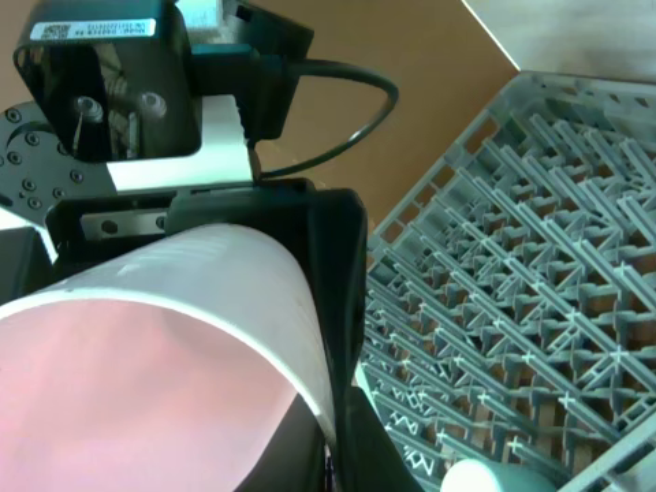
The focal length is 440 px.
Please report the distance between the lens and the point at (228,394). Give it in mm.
125 mm from the camera.
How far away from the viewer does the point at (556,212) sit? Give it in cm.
Approximately 54.4 cm.
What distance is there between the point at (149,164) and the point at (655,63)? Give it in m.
It's about 0.631 m.
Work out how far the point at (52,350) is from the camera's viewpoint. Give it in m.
The depth is 0.097 m.
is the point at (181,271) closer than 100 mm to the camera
Yes.
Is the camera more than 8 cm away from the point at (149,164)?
Yes.
